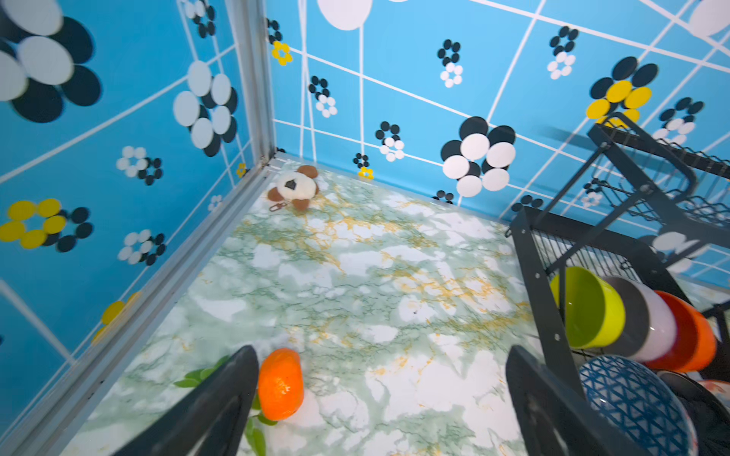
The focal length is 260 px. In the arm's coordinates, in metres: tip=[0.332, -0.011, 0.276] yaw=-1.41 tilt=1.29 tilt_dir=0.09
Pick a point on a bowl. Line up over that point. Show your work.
Bowl: pixel (594, 306)
Going straight down, the gripper lands at: (322, 453)
Gap right in the picture ~ 0.366 m
Gap up in the picture ~ 0.149 m
Picture right, in the arm's axes = (cos(yaw), sin(yaw)) = (cos(-1.41), sin(-1.41)) = (0.160, -0.987)
Picture up, in the arm's axes = (-sin(yaw), cos(yaw)) = (0.987, 0.160)
Move = gap right * picture right + gap up * picture up = 0.366 * (0.160, -0.987) + 0.149 * (0.987, 0.160) = (0.206, -0.337) m
New position = tip + move = (0.332, -0.011) + (0.206, -0.337) = (0.538, -0.348) m
Length of the move = sqrt(0.206**2 + (-0.337)**2) = 0.395 m
Lined up before moving (within 0.02 m)? 0.395 >= 0.02, so no
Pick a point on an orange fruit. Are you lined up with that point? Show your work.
Orange fruit: pixel (280, 372)
Going straight down, the gripper lands at: (322, 453)
Gap right in the picture ~ -0.055 m
Gap up in the picture ~ 0.053 m
Picture right, in the arm's axes = (cos(yaw), sin(yaw)) = (cos(-1.41), sin(-1.41)) = (0.160, -0.987)
Picture up, in the arm's axes = (-sin(yaw), cos(yaw)) = (0.987, 0.160)
Move = gap right * picture right + gap up * picture up = -0.055 * (0.160, -0.987) + 0.053 * (0.987, 0.160) = (0.044, 0.063) m
New position = tip + move = (0.332, -0.011) + (0.044, 0.063) = (0.376, 0.052) m
Length of the move = sqrt(0.044**2 + 0.063**2) = 0.077 m
Lined up (within 0.02 m)? 0.077 >= 0.02, so no
